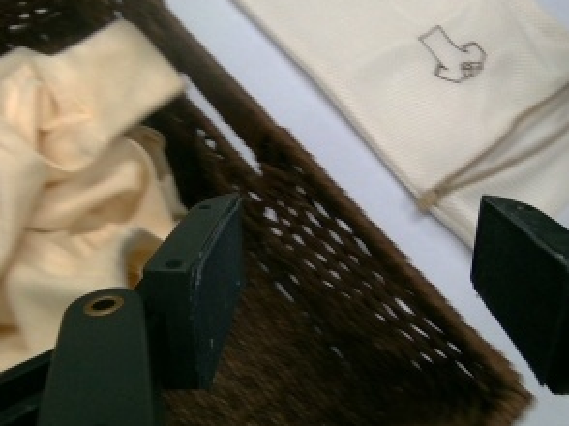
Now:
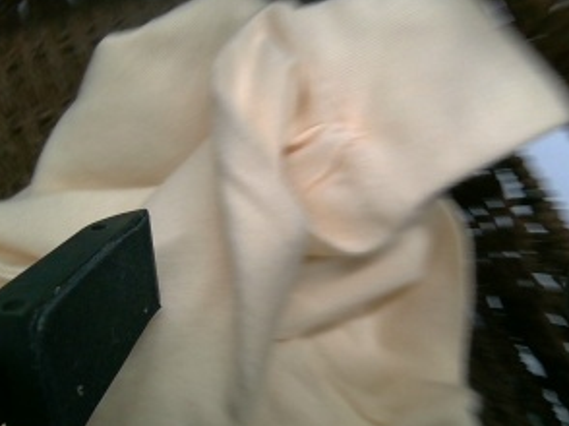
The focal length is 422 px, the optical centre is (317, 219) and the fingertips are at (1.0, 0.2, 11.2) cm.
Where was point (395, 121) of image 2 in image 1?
[104, 106]
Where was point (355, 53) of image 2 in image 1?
[81, 75]
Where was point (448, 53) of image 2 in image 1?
[129, 66]
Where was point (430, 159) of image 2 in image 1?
[113, 119]
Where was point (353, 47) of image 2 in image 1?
[80, 72]
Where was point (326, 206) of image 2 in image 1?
[62, 154]
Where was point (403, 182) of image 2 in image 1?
[100, 133]
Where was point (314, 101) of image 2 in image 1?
[59, 104]
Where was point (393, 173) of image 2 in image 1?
[97, 130]
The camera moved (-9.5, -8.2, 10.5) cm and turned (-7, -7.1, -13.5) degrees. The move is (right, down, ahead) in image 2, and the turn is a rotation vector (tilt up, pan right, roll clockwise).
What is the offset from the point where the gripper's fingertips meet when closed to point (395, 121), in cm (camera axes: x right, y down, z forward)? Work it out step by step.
Match in image 1: (104, 106)
Lens distortion: small
Without the rotation = (104, 106) rotated by (7, 7.1, 13.5) degrees = (195, 15)
Disparity in x = 195 − 395 = -200 px
Pixels from centre = 195 − 317 = -122 px
Depth = (focal length × move right − pixels from centre × move ahead) ÷ disparity = (422 × (-9.5) − (-122) × 10.5) ÷ (-200) = (-4009 − (-1281)) ÷ (-200) = -2728 ÷ (-200) = 13.6 cm
Right of the camera = (x − centre x) × depth ÷ focal length = (395 − 317) × 13.6 ÷ 422 = 2.5 cm
Down from the camera = (y − centre y) × depth ÷ focal length = (121 − 219) × 13.6 ÷ 422 = -3.2 cm
From the fingertips = (right, down, depth) − fingertips = (2.5, -3.2, 13.6) − (1.0, 0.2, 11.2) = (1.5, -3.4, 2.4) cm
Between the fingers? no
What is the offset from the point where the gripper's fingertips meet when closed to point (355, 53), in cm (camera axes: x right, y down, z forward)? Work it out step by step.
Match in image 1: (81, 75)
Lens distortion: small
Without the rotation = (81, 75) rotated by (7, 7.1, 13.5) degrees = (179, -21)
Disparity in x = 179 − 355 = -176 px
Pixels from centre = 179 − 317 = -138 px
Depth = (focal length × move right − pixels from centre × move ahead) ÷ disparity = (422 × (-9.5) − (-138) × 10.5) ÷ (-176) = (-4009 − (-1449)) ÷ (-176) = -2560 ÷ (-176) = 14.5 cm
Right of the camera = (x − centre x) × depth ÷ focal length = (355 − 317) × 14.5 ÷ 422 = 1.3 cm
Down from the camera = (y − centre y) × depth ÷ focal length = (53 − 219) × 14.5 ÷ 422 = -5.7 cm
From the fingertips = (right, down, depth) − fingertips = (1.3, -5.7, 14.5) − (1.0, 0.2, 11.2) = (0.3, -5.9, 3.3) cm
Between the fingers? no
